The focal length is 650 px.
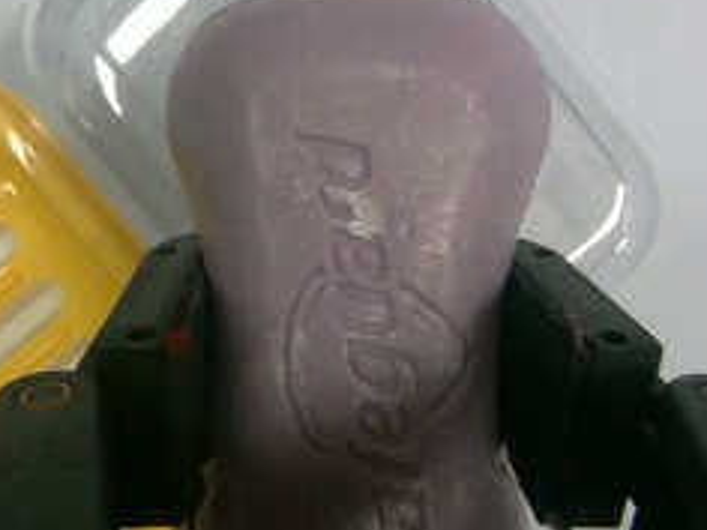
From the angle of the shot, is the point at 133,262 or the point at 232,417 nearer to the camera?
the point at 232,417

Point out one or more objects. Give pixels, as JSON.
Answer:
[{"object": "clear plastic lid", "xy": [106, 10]}]

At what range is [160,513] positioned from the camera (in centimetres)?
7.2

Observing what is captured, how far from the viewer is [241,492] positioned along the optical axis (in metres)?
0.076

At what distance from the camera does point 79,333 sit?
15.0 centimetres

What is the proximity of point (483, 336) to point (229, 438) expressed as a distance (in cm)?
3.3

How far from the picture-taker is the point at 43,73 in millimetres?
152

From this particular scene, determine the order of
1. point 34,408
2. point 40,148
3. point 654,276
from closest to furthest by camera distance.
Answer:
point 34,408 → point 40,148 → point 654,276

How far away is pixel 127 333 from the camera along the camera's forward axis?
0.070 metres

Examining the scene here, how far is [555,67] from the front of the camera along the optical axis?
16.2cm

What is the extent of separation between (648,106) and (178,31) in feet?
0.377

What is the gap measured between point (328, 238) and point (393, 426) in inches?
0.88

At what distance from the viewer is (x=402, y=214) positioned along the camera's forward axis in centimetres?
7.4

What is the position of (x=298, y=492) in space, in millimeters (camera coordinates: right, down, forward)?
(-6, 26, 74)

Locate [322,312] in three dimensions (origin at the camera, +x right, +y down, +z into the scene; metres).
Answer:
(-0.004, 0.005, 0.074)

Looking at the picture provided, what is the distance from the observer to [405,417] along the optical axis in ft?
0.242

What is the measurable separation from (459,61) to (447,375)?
0.036 meters

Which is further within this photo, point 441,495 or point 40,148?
point 40,148
